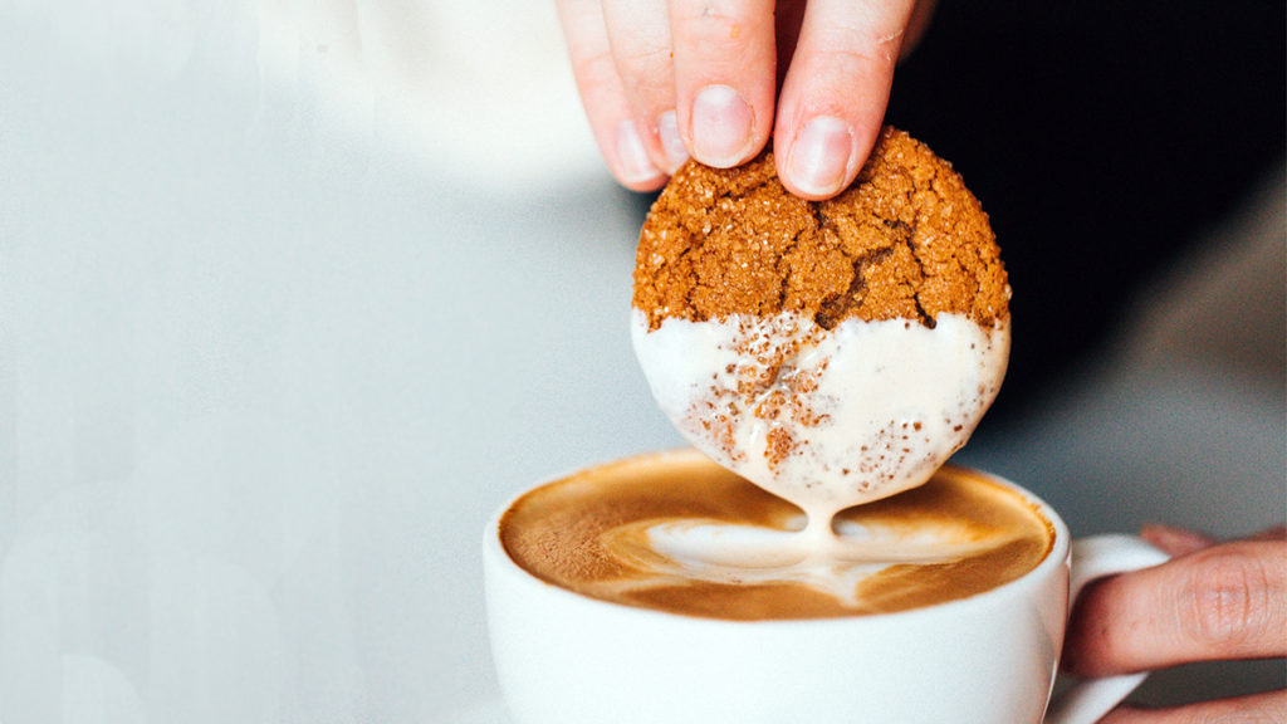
[request] depth from camera for the cookie at (x=821, y=244)
(in centimetres)
[reply] 26.9 cm
[request] In this picture, how far from the camera is the coffee? (in centimetres)
[reply] 29.0 cm
[request] need distance the coffee at (x=762, y=544) to the cookie at (x=821, y=244)
(in centimetres)
[reply] 5.8 cm
[request] Am I right that the round cookie at (x=823, y=324) is closer to the camera than the spot at pixel (x=98, y=324), or not? Answer yes or no.
[reply] Yes
[request] Along the viewing direction, how far away is the mug rim? (in centimetres)
[reply] 24.3 cm
[request] Which one is more distant from the lens: the coffee cup or the spot at pixel (x=79, y=191)?
[reply] The spot at pixel (x=79, y=191)
[request] How far away does the spot at pixel (x=152, y=326) sit from the point where this was shot? (in centimetres)
[reply] 38.4 cm
[request] What's the depth to the spot at pixel (x=142, y=372)? (in centimetres)
[reply] 38.3 cm
